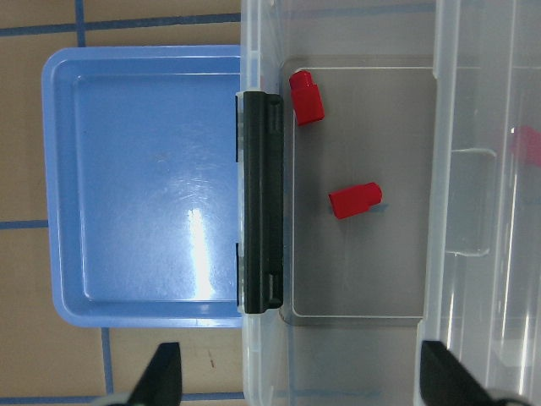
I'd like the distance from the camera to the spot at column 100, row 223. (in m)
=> 0.493
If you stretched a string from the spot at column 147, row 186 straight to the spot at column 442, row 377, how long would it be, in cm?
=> 42.6
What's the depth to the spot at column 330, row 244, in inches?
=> 19.1
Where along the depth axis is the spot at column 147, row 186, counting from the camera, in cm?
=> 48.8
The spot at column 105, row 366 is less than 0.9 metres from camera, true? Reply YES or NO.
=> YES
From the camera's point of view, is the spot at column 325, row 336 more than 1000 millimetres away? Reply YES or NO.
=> NO
